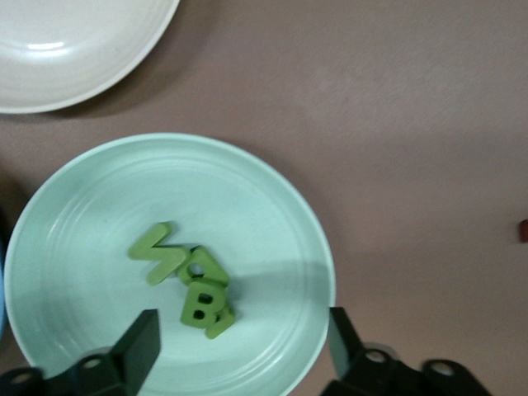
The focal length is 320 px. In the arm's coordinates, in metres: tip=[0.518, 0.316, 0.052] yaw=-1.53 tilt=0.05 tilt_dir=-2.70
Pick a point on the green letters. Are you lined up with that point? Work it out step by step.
Green letters: at (188, 283)
Where the gripper would land: (247, 275)
Error right in the picture ≈ -0.038 m
Error up in the picture ≈ -0.001 m
Picture right, in the arm's axes = (cos(yaw), sin(yaw)) = (cos(-1.53), sin(-1.53)) = (0.041, -0.999)
Picture up, in the arm's axes = (-sin(yaw), cos(yaw)) = (0.999, 0.041)
Move = error right × picture right + error up × picture up = -0.038 × (0.041, -0.999) + (-0.001) × (0.999, 0.041) = (-0.003, 0.038) m
New position = tip + move = (0.518, 0.316) + (-0.003, 0.038) = (0.515, 0.354) m
Length of the move = √((-0.003)² + 0.038²) = 0.038 m
Lined up (within 0.02 m)? 0.038 ≥ 0.02, so no
